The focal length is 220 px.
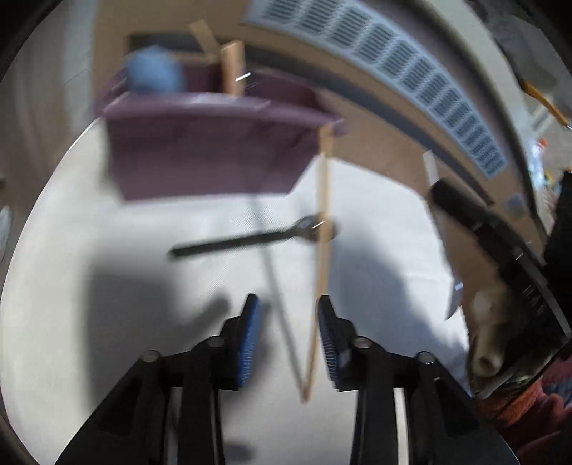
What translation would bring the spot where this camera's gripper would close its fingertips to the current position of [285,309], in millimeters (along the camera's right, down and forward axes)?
(-2, 21, 46)

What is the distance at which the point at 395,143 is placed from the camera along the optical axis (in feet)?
0.953

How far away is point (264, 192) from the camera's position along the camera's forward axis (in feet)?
0.698

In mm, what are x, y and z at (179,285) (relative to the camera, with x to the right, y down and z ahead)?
(-82, 33, 151)

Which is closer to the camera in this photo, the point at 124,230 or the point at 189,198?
the point at 124,230

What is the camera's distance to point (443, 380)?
49 mm

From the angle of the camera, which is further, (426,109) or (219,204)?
(426,109)

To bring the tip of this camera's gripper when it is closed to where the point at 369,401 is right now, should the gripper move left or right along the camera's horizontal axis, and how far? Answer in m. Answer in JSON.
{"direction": "right", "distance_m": 0.024}

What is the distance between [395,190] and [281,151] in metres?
0.290

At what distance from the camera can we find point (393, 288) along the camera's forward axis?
24.0 cm

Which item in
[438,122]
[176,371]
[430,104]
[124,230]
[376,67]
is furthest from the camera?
[438,122]

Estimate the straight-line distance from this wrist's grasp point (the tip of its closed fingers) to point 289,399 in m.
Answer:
0.088

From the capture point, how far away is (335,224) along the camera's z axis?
250 millimetres

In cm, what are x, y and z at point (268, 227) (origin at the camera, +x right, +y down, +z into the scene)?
(-1.8, -1.4, 21.0)

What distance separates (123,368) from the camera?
0.102 m

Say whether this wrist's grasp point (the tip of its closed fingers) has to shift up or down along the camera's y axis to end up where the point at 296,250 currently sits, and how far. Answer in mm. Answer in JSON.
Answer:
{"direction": "up", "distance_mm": 27}

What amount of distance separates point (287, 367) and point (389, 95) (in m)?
0.323

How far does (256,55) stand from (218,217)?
18.5 cm

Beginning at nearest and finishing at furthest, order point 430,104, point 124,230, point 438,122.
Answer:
point 124,230 → point 430,104 → point 438,122

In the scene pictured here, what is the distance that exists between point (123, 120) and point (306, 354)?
0.687ft

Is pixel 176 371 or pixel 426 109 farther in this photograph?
pixel 426 109

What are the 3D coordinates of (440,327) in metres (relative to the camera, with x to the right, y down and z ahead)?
(0.224, 0.125, 0.246)

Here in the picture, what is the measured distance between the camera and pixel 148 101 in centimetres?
9.1

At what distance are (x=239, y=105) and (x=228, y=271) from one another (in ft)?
0.410

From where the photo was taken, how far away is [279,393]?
139mm

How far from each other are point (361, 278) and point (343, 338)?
6.17 inches

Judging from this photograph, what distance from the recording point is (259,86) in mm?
167
